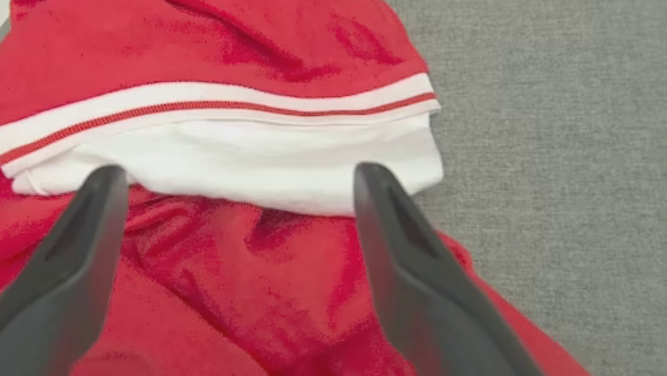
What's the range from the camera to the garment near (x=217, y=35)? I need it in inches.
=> 7.6 in.
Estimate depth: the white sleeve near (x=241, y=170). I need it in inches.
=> 6.4 in.
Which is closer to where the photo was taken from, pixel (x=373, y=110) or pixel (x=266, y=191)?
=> Pixel (x=266, y=191).
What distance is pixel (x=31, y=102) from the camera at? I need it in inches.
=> 6.2 in.
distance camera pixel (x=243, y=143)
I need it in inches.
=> 6.6 in.
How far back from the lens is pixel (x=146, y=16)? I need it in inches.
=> 7.1 in.
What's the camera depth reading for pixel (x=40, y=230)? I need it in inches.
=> 5.9 in.
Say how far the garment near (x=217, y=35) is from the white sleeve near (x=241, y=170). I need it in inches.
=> 2.3 in.
